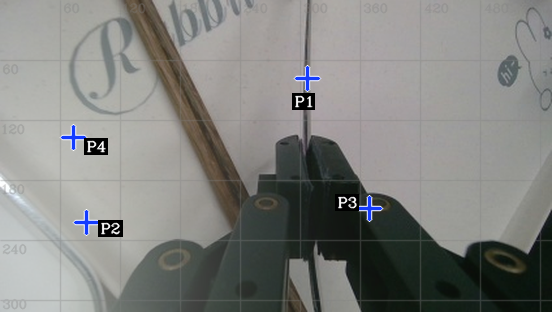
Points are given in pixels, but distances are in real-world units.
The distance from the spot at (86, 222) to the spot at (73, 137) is 1.2 inches.
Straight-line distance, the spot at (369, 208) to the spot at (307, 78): 3.3 inches.
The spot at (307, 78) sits 5.4 inches from the camera.
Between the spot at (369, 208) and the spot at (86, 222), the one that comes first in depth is the spot at (369, 208).
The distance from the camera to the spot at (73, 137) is 3.8 inches.
